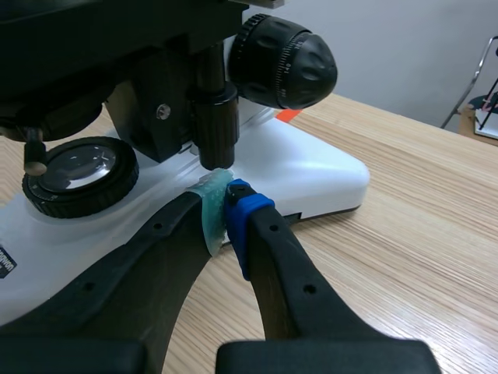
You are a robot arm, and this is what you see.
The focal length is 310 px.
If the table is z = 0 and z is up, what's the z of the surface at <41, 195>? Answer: Approximately 3.4 in.
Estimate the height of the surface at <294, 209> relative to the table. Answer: Approximately 1.0 in.
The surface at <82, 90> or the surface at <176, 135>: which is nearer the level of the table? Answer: The surface at <176, 135>.
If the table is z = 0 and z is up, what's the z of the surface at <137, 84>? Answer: Approximately 5.2 in.
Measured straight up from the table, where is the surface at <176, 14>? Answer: Approximately 6.9 in.
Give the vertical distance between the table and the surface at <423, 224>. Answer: Approximately 0.0 in.
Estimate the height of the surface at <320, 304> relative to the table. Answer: Approximately 5.7 in.
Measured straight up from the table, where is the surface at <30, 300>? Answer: Approximately 1.9 in.
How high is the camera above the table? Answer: Approximately 8.2 in.
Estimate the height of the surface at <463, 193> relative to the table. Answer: Approximately 0.0 in.
